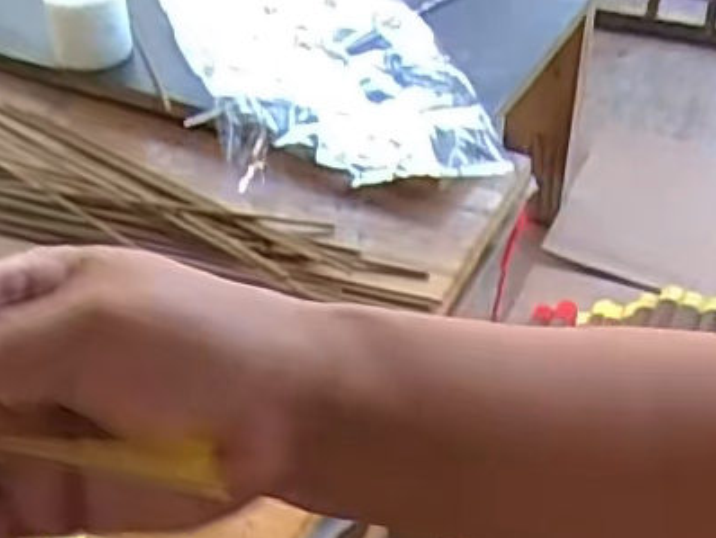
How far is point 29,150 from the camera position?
65.0 centimetres

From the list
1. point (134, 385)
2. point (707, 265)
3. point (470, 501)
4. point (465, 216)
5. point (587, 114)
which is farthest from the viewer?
point (587, 114)

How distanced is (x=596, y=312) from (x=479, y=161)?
48.6 centimetres

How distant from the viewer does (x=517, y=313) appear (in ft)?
3.76

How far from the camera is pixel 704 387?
30.3 centimetres

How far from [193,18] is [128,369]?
509mm

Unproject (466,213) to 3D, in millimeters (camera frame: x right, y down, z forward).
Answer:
(64, -33, 601)

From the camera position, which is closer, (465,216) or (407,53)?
(465,216)

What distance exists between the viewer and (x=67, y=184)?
614mm

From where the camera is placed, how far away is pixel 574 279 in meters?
1.17

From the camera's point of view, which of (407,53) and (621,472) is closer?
(621,472)

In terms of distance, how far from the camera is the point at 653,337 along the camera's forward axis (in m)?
0.31

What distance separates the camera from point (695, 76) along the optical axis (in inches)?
59.15

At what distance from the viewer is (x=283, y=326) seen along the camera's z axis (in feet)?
0.87

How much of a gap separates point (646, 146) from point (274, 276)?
90.2 cm

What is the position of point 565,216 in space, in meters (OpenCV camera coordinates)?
(0.244, -0.062, 1.200)

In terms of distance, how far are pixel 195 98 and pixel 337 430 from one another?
16.72 inches

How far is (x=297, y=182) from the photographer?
596 mm

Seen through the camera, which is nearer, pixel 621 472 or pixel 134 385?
pixel 134 385

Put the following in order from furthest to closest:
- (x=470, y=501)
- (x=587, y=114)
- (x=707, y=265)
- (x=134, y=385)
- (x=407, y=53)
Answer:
(x=587, y=114)
(x=707, y=265)
(x=407, y=53)
(x=470, y=501)
(x=134, y=385)

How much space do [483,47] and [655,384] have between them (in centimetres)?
46.1

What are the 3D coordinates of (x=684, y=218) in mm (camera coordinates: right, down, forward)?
(389, -61, 1218)

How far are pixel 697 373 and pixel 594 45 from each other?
1.36 metres
